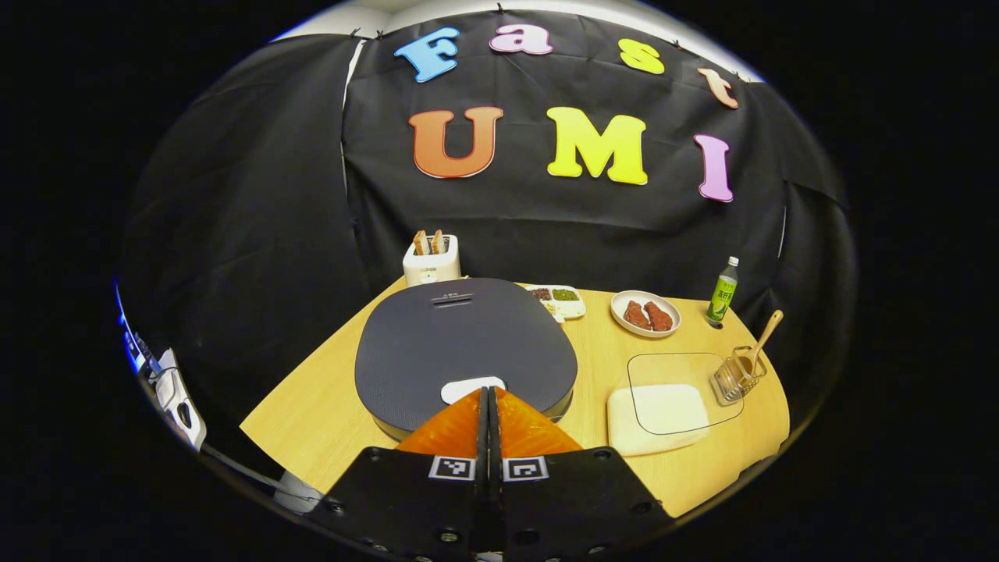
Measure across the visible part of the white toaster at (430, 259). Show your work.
Actual span ≈ 12.1 cm
Edges: (402, 264), (458, 255)
Span in pixels = √((458 - 402)² + (264 - 255)²) = 57 px
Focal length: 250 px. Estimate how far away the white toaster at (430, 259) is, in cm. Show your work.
Distance = focal length · actual span / span in pixels = 250 · 12.1 / 57 = 53.1 cm
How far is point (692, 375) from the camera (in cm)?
33.0
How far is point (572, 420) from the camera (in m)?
0.29
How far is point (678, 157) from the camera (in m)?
0.53
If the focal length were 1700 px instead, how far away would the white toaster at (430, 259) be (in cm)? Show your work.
Distance = focal length · actual span / span in pixels = 1700 · 12.1 / 57 = 360.9 cm
